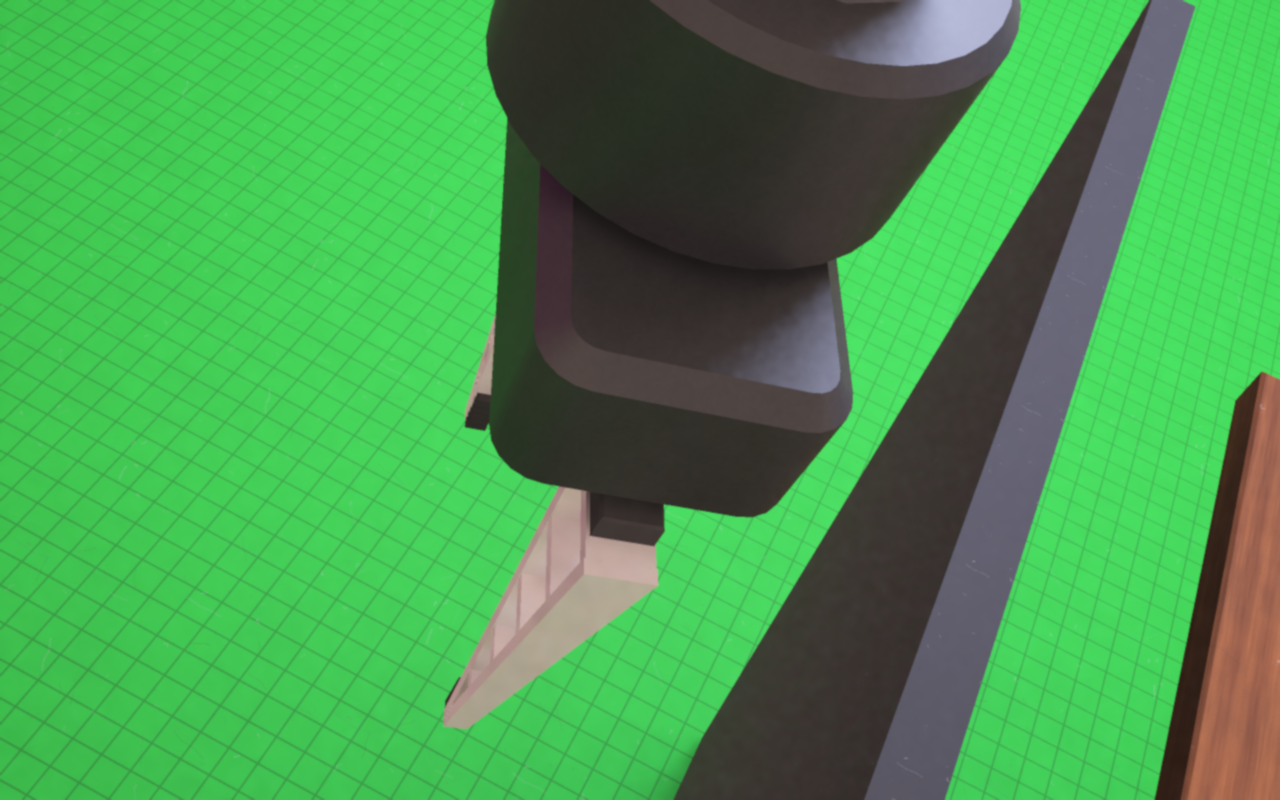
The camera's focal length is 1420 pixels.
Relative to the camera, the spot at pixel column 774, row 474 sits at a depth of 21.6 centimeters.
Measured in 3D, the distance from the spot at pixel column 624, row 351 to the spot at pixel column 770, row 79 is 4.2 centimeters.
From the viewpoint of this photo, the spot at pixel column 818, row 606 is 78.8 centimeters away.
